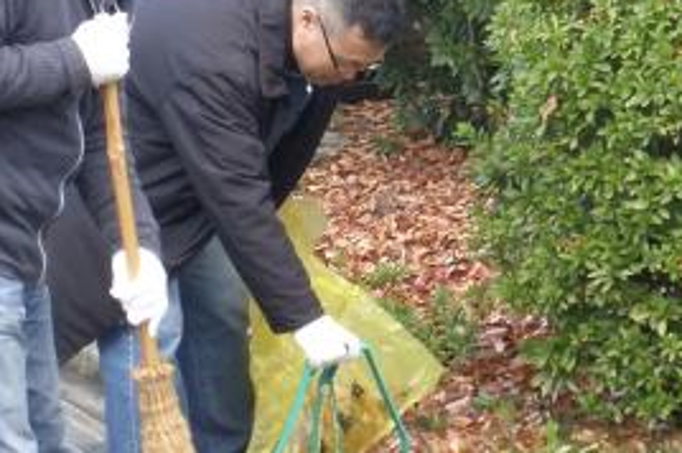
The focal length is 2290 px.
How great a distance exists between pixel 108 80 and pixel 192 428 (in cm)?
201

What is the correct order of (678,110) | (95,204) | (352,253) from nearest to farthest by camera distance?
(95,204) → (678,110) → (352,253)

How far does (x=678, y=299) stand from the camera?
6406 mm

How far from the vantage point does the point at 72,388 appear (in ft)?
26.8

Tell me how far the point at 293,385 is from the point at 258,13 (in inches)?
45.9

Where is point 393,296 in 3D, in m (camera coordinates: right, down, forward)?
(0.19, 0.26, 8.40)

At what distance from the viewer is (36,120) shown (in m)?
4.83

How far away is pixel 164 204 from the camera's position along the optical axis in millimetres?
6092

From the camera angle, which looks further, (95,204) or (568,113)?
(568,113)

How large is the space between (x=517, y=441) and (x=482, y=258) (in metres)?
0.80

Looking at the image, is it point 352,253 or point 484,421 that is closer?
point 484,421

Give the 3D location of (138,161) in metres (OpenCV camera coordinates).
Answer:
(-0.53, -0.17, 6.10)

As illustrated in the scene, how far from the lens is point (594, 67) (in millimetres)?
6334

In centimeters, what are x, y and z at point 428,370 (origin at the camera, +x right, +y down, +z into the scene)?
(25, 41, 655)

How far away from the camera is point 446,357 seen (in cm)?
753

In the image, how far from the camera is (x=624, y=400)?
6.62m

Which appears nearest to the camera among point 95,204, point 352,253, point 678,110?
point 95,204

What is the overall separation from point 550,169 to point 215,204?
1.16 m

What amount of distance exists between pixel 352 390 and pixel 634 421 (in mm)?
882

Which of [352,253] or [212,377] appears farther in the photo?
[352,253]

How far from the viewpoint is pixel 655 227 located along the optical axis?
6.34 m

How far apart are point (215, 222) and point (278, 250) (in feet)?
0.71

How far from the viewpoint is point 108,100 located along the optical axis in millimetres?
4937
